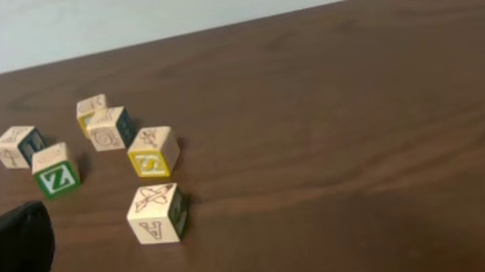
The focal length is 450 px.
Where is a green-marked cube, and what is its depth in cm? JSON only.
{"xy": [55, 173], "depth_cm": 37.1}
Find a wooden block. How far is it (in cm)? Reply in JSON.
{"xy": [153, 151], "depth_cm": 36.7}
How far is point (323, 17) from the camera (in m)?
0.576
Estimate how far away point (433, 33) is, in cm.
48.4
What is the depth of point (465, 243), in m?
0.267
